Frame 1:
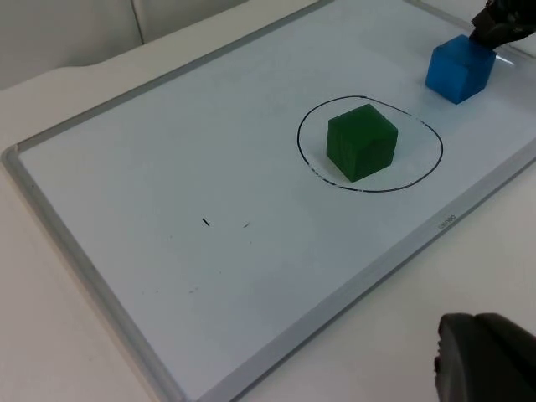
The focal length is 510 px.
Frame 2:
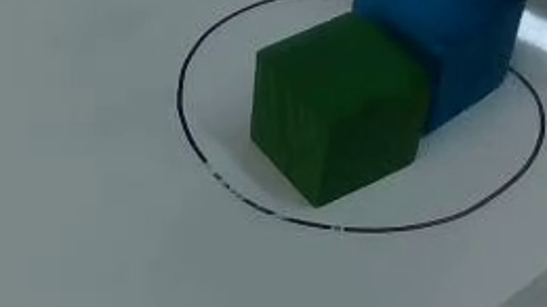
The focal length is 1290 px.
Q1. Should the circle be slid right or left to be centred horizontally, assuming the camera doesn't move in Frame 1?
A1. left

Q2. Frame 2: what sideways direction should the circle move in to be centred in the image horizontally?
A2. left

